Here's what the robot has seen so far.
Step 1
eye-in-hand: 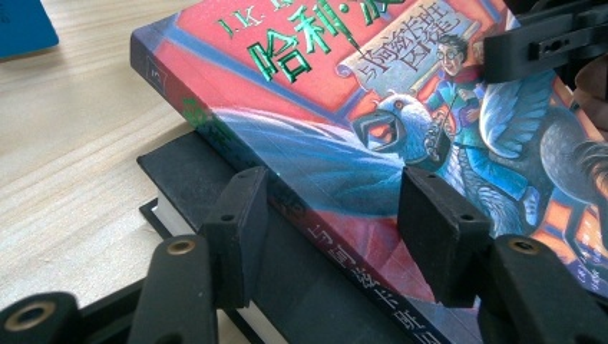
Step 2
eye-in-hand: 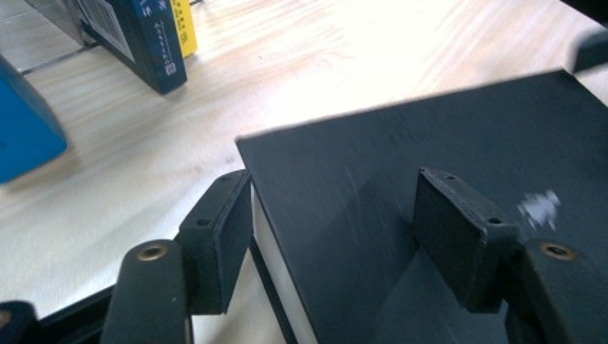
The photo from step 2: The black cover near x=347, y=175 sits 103 mm from the camera.
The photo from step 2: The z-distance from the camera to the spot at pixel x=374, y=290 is 84 mm.
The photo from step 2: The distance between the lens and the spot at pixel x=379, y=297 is 83 mm.
